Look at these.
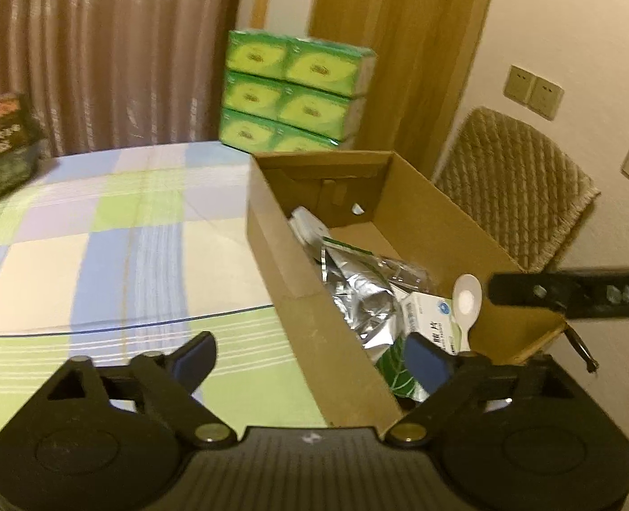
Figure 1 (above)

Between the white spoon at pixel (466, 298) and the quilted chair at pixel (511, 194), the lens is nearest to the white spoon.
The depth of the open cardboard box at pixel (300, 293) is 282 millimeters.
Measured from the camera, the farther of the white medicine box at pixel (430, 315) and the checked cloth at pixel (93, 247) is the checked cloth.
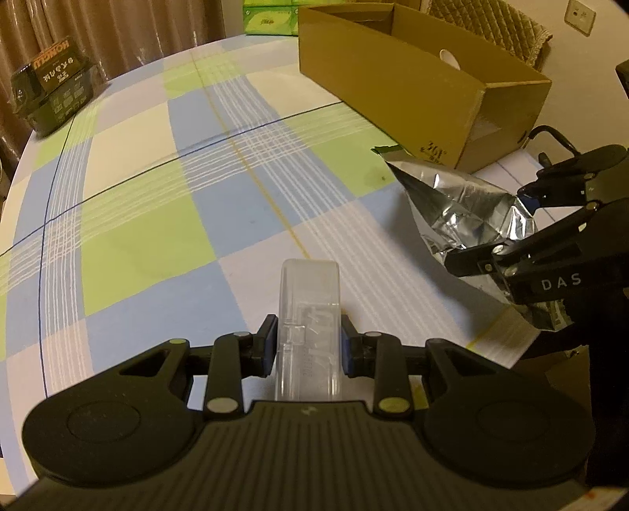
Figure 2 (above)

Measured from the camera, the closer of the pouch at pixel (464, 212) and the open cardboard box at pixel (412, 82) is the pouch.
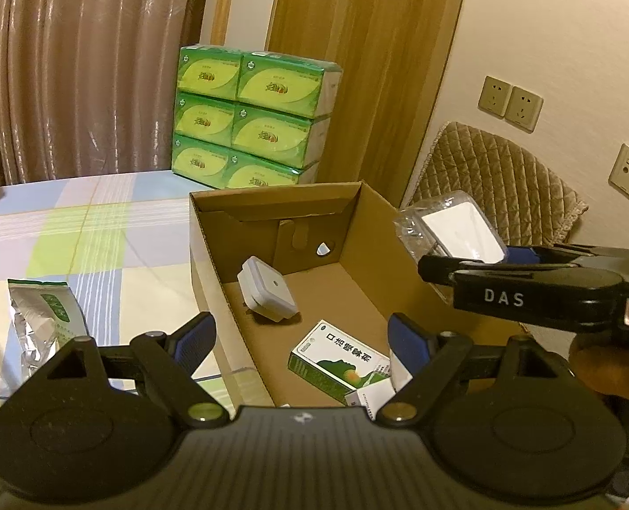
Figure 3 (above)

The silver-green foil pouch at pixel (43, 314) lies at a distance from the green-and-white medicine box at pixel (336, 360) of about 283 millimeters.
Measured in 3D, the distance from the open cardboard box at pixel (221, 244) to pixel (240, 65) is 289 millimeters.
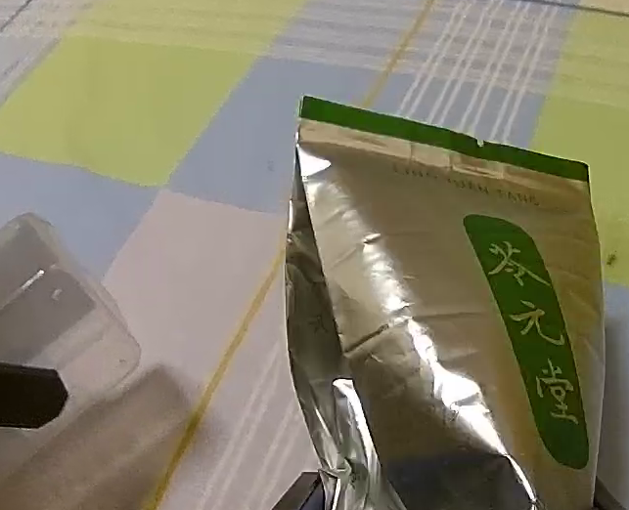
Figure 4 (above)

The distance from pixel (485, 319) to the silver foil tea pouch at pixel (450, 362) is 12 millimeters.
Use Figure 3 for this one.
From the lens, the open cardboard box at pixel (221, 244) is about 348 millimeters away.
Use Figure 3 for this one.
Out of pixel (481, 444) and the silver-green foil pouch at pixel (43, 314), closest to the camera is pixel (481, 444).
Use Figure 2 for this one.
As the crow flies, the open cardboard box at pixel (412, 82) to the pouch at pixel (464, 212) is 177 millimeters.
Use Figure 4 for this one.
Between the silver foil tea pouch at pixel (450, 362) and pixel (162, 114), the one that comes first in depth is the silver foil tea pouch at pixel (450, 362).
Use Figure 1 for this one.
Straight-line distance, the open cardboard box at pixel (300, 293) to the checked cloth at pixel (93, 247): 309 millimeters.
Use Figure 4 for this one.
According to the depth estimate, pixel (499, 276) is 132 millimeters from the camera.
